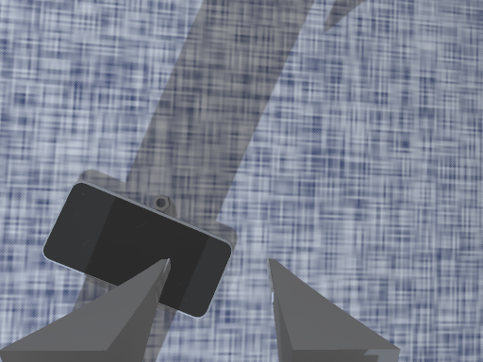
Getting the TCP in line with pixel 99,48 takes 4.6 inches to the left and 4.2 inches up.
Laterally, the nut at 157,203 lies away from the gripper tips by 2.5 inches to the left.
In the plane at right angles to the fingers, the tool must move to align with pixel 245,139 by 0.6 inches to the right and 1.2 inches up.
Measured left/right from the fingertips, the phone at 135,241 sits 3.1 inches to the left.
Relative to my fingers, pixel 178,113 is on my left.
